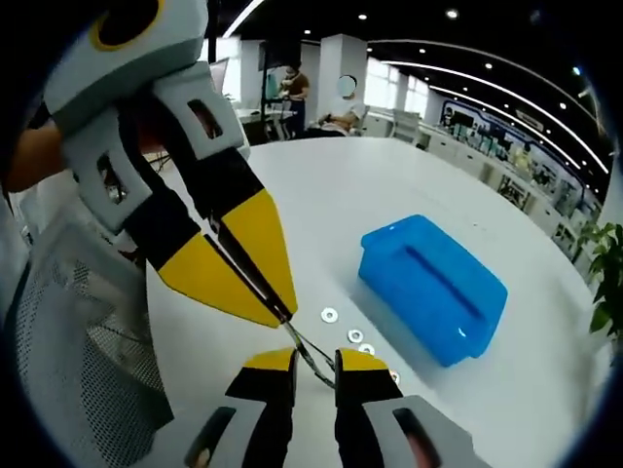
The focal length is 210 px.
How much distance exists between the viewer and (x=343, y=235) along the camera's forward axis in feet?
0.97

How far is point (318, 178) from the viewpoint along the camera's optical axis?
44.0 centimetres

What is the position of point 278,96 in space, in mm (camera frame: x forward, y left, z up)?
(1345, 290, 1262)

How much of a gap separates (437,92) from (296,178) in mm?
6304

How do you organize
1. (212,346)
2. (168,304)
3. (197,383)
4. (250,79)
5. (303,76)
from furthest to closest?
(250,79) > (303,76) > (168,304) > (212,346) > (197,383)

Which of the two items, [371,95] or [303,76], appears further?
[371,95]

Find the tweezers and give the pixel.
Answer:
[303, 349]

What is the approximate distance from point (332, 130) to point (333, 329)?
2.01 metres

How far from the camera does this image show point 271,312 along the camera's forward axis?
0.241 ft

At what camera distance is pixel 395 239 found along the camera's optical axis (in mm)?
251

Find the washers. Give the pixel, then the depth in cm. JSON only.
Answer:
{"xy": [330, 314], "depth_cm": 20.1}

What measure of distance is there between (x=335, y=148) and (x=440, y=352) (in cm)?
67.1

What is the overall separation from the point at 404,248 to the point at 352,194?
171 millimetres

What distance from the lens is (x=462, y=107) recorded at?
3.43 m

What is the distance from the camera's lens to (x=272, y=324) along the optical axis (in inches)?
2.91

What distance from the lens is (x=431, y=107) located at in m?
4.04

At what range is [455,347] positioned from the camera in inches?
5.42

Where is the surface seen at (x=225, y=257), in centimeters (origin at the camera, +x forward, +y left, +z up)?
(6.7, 3.1, -0.3)

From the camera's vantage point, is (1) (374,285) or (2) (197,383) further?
(1) (374,285)
